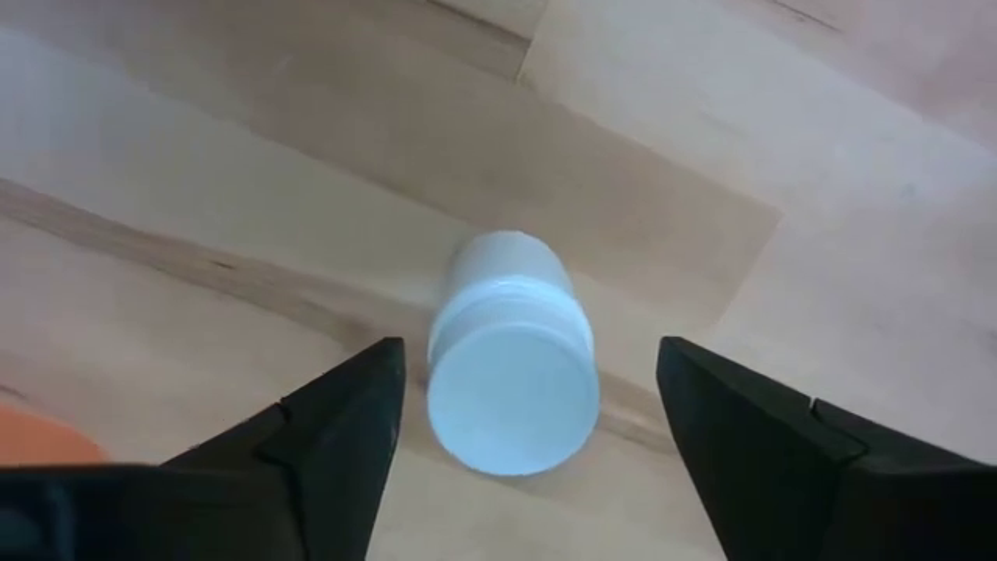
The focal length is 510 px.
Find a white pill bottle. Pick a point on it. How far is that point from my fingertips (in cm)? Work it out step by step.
Where the fingertips would meet: at (544, 366), depth ≈ 10.9 cm
White pill bottle: at (514, 395), depth ≈ 10.1 cm
Ahead = object depth - fingertip depth = 10.1 - 10.9 = -0.8 cm
Right of the fingertips ≈ -0.7 cm
Down from the fingertips ≈ 0.5 cm
Straight-line distance = √(ahead² + right² + down²) = √((-0.8)² + (-0.7)² + 0.5²) = 1.2 cm
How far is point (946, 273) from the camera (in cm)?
16.8
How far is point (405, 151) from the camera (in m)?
0.156
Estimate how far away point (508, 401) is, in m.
0.102
